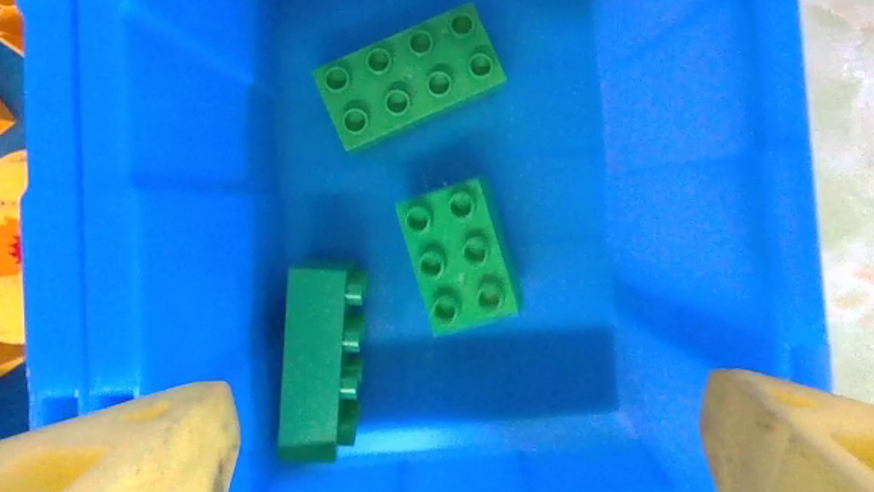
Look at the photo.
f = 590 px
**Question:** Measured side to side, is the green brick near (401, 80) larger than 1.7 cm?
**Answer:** yes

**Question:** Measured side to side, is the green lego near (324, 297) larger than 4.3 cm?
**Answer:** no

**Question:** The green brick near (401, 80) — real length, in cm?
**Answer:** Roughly 6.3 cm.

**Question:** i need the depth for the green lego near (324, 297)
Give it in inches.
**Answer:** Its depth is about 7.7 in.

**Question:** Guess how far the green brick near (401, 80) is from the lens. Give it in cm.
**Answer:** Close to 21.1 cm.

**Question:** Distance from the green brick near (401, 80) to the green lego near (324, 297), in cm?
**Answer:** roughly 8.0 cm

